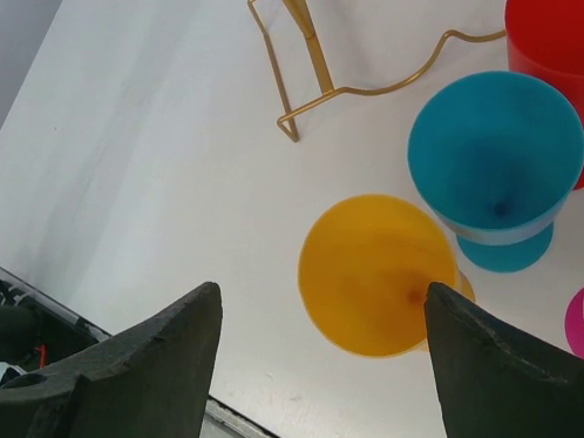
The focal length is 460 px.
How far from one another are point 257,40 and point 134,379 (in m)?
0.503

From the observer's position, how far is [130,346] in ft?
0.305

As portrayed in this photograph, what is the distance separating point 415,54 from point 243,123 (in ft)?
0.630

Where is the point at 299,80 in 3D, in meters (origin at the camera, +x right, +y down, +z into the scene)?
(0.009, -0.145, 0.488)

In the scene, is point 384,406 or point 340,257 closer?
point 340,257

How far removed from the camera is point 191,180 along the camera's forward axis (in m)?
0.515

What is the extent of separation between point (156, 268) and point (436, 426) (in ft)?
1.060

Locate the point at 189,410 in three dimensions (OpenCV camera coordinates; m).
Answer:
(-0.025, 0.047, 0.113)

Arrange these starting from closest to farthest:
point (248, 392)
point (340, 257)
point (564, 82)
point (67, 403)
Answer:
point (67, 403) → point (564, 82) → point (340, 257) → point (248, 392)

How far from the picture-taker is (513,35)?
232 mm

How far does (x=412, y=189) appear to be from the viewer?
0.401 metres

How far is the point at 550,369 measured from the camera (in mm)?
75

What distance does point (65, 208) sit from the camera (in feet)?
1.945

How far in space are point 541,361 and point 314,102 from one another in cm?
39.7

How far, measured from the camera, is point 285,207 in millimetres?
454

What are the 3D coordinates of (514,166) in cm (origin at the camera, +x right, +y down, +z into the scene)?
(13.7, -3.3, 27.3)

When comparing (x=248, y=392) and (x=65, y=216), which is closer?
(x=248, y=392)

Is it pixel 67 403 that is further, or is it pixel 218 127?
pixel 218 127

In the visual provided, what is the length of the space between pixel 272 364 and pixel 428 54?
324mm

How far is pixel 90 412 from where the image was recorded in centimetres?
6.8

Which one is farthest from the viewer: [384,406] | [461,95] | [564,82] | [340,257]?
[384,406]

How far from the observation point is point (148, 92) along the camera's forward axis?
584 millimetres

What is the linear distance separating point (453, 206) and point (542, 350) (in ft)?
0.635
